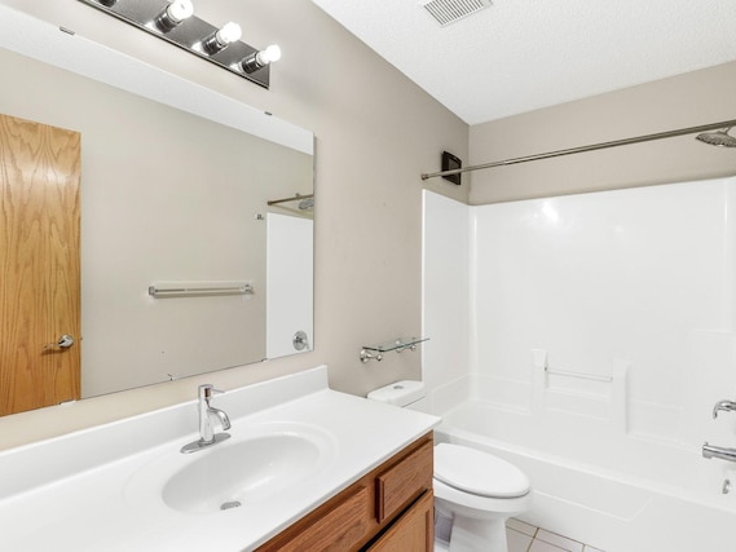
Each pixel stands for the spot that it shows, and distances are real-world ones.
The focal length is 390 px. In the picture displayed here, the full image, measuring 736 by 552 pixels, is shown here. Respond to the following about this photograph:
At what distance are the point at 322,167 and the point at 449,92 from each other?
1245 millimetres

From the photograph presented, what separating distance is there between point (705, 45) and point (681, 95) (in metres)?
0.34

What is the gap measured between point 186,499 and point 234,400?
346mm

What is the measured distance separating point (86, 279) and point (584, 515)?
7.67 ft

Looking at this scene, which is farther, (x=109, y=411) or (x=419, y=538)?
(x=419, y=538)

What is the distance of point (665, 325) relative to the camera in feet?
7.71

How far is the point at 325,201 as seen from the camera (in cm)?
171

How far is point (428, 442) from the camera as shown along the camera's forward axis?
4.25 feet

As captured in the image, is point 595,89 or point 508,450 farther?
point 595,89

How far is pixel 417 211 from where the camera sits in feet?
7.71

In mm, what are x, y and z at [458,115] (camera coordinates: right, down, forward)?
(646, -1151, 2832)

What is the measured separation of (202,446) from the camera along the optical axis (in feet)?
3.62

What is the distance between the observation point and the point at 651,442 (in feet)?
7.64

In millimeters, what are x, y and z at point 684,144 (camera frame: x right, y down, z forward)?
(1808, -755, 2303)

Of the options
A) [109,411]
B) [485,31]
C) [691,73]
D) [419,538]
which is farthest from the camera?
[691,73]

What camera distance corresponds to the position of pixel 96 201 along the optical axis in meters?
1.02

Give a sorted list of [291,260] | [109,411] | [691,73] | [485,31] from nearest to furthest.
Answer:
1. [109,411]
2. [291,260]
3. [485,31]
4. [691,73]

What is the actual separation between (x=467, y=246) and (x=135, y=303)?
238cm

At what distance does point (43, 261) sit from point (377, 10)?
5.24ft

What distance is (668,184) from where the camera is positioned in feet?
7.70

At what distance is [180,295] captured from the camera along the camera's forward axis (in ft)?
3.94

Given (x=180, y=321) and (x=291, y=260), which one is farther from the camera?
(x=291, y=260)

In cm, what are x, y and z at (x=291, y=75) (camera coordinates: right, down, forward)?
(-31, -80, 156)
